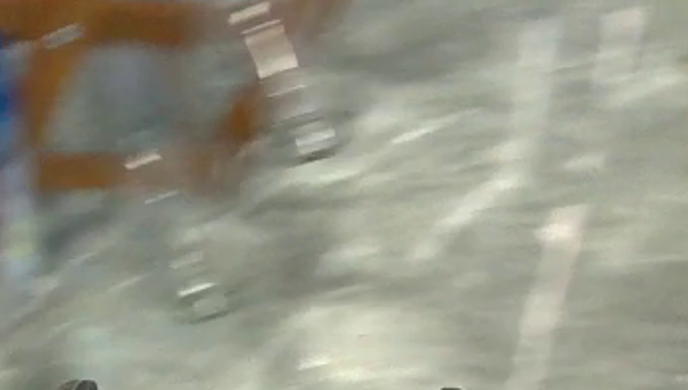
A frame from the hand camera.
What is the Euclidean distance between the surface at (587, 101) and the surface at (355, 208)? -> Estimated: 12.8 cm.
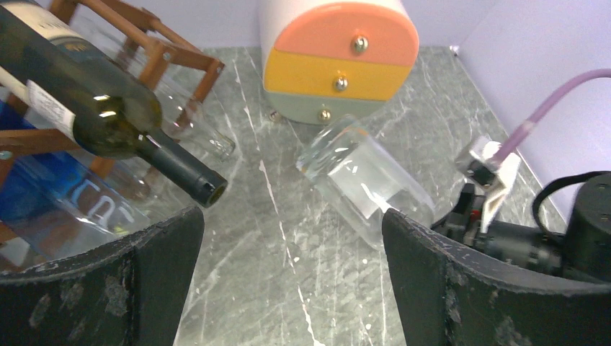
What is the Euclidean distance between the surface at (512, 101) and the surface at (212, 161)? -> Estimated: 73.6 cm.
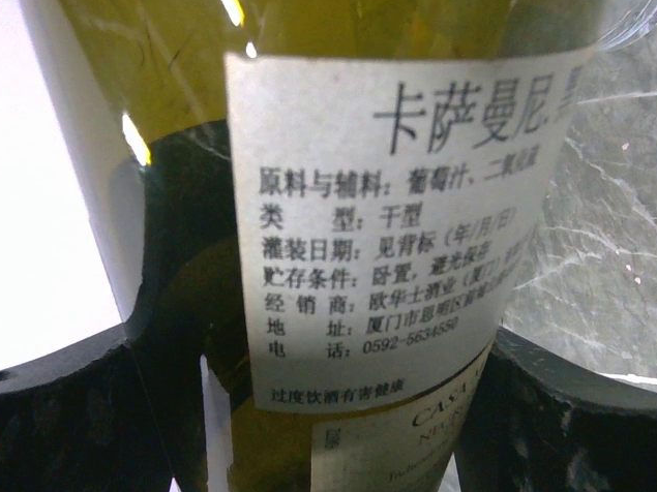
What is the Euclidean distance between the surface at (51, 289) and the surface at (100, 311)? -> Estimated: 5.7 cm.
